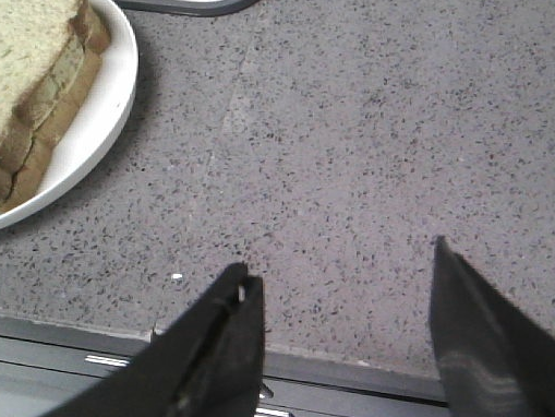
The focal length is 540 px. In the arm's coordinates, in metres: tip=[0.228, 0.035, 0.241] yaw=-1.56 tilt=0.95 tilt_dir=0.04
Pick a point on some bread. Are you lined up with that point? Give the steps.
Bread: pixel (47, 35)
Spot straight below the gripper: (365, 404)
Offset right in the image ≈ -0.161 m
Offset up in the image ≈ 0.178 m
Image right, in the arm's axes = (cos(yaw), sin(yaw)) = (cos(-1.56), sin(-1.56)) = (0.011, -1.000)
Image up, in the arm's axes = (-sin(yaw), cos(yaw)) = (1.000, 0.011)
Move = offset right × image right + offset up × image up = -0.161 × (0.011, -1.000) + 0.178 × (1.000, 0.011) = (0.176, 0.163) m
New position = tip + move = (0.228, 0.035) + (0.176, 0.163) = (0.404, 0.198) m
Length of the move = √(0.176² + 0.163²) = 0.240 m
Lined up (within 0.02 m)? 0.240 ≥ 0.02, so no
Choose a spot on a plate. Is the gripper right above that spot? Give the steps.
Plate: pixel (95, 128)
Spot straight below the gripper: (365, 404)
Offset right in the image ≈ -0.142 m
Offset up in the image ≈ 0.140 m
Image right, in the arm's axes = (cos(yaw), sin(yaw)) = (cos(-1.56), sin(-1.56)) = (0.011, -1.000)
Image up, in the arm's axes = (-sin(yaw), cos(yaw)) = (1.000, 0.011)
Move = offset right × image right + offset up × image up = -0.142 × (0.011, -1.000) + 0.140 × (1.000, 0.011) = (0.138, 0.144) m
New position = tip + move = (0.228, 0.035) + (0.138, 0.144) = (0.366, 0.179) m
Length of the move = √(0.138² + 0.144²) = 0.199 m
Lined up (within 0.02 m)? 0.199 ≥ 0.02, so no
